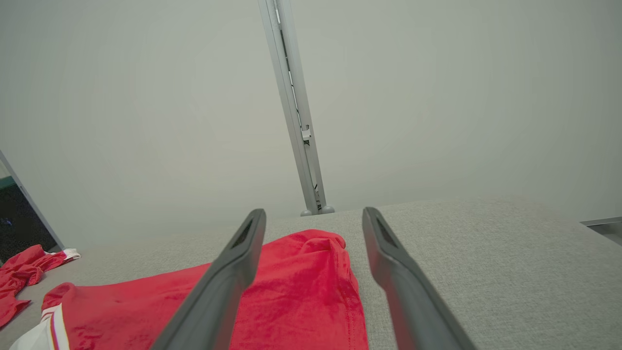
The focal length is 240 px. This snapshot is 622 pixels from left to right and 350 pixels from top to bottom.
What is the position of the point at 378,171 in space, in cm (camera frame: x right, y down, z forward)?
(20.4, -0.4, 71.5)

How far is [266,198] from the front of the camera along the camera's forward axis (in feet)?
2.496

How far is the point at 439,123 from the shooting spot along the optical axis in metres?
0.650

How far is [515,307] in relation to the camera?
8.56 inches

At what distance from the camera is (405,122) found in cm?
65.8

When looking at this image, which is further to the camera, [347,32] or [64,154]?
[64,154]

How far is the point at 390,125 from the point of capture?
0.664 meters

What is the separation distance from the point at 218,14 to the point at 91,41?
35.7cm

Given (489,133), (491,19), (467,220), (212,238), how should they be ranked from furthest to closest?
(489,133) > (491,19) > (212,238) > (467,220)

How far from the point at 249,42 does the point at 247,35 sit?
16 mm

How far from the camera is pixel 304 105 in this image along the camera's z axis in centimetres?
66.5

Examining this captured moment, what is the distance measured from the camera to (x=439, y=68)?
0.602 m

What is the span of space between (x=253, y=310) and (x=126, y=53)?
2.413ft

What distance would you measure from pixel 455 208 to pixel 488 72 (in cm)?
41.5

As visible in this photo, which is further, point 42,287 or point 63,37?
point 63,37

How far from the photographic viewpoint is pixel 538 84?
1.945ft

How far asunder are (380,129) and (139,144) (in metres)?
0.710

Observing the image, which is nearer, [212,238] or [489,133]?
[212,238]

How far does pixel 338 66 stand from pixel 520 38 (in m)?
0.444

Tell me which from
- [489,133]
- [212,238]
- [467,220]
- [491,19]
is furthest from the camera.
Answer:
[489,133]

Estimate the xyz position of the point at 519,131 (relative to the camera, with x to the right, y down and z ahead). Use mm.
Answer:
(570, -114, 638)

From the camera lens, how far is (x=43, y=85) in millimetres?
660

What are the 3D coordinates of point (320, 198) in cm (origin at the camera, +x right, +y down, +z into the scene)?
(3.5, 7.8, 76.3)
